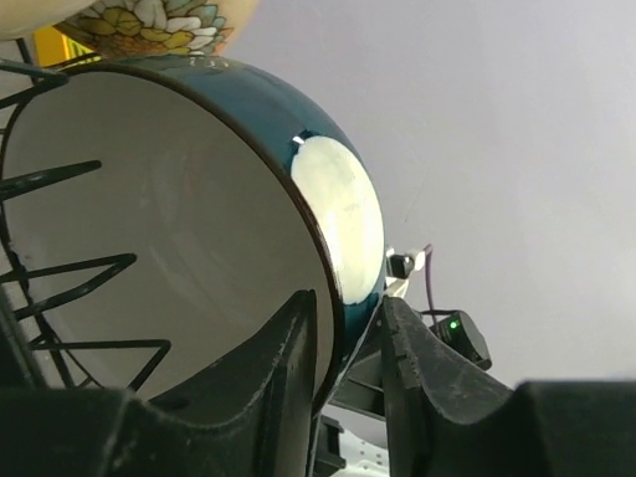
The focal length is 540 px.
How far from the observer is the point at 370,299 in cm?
15.2

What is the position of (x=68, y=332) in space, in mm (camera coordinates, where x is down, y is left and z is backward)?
(33, 88, -197)

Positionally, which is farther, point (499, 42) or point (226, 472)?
point (499, 42)

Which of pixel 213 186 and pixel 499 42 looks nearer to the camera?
pixel 213 186

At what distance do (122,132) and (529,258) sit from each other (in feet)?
2.732

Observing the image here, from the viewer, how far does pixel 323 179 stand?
0.139 meters

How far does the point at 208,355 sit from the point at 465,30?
74.2 centimetres

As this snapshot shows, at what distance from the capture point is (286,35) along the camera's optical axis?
81.9 centimetres

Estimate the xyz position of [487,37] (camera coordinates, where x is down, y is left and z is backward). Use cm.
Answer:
(-30.3, -25.7, -79.1)

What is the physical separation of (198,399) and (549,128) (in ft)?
2.814

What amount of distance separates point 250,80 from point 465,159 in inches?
29.45

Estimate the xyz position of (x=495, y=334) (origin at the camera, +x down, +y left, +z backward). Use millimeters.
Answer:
(170, -313, -928)

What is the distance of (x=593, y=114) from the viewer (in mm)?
807

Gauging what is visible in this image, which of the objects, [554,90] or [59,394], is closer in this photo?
[59,394]

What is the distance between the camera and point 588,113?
2.650 ft

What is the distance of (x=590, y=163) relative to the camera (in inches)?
32.62

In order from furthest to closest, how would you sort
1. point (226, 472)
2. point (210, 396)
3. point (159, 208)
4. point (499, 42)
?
point (499, 42), point (159, 208), point (210, 396), point (226, 472)

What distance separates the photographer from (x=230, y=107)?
5.22 inches

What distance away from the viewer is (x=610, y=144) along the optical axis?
0.817 meters

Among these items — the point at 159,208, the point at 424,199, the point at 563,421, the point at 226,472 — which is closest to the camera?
the point at 563,421

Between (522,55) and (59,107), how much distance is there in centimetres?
77.9

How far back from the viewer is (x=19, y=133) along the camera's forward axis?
16.7 centimetres

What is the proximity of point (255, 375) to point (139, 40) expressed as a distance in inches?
6.59
